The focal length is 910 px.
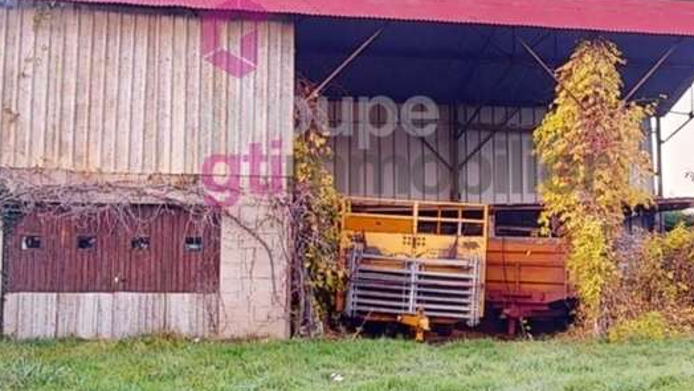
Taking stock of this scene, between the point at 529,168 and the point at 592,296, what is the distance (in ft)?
22.5

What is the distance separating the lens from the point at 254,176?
41.4 feet

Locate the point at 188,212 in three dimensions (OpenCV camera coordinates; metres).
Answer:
(-2.10, 0.21, 12.42)

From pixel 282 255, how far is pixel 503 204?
5.77m

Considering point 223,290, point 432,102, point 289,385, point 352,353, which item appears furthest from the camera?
point 432,102

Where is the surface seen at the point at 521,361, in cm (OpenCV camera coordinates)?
(183, 171, 962)

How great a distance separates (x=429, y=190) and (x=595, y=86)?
640 centimetres

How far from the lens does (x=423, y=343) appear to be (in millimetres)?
11702

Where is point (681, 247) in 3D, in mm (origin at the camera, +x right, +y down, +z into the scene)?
(4895, 753, 13158)

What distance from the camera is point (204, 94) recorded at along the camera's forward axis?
12.6 metres

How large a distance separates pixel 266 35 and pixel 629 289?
6.30 meters

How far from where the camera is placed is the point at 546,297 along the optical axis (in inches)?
537

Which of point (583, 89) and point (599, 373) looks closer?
point (599, 373)

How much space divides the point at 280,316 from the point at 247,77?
330cm

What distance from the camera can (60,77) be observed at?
12.3 meters

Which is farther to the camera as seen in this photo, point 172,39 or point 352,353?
point 172,39

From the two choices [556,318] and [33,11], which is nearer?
[33,11]

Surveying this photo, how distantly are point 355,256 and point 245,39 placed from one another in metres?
3.42

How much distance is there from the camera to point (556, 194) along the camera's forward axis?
1347 centimetres

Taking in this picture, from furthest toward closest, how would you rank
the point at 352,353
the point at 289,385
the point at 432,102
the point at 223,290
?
the point at 432,102, the point at 223,290, the point at 352,353, the point at 289,385

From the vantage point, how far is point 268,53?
12834 millimetres

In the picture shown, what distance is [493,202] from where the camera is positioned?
19.1 meters

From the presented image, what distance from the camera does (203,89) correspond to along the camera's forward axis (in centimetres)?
1262
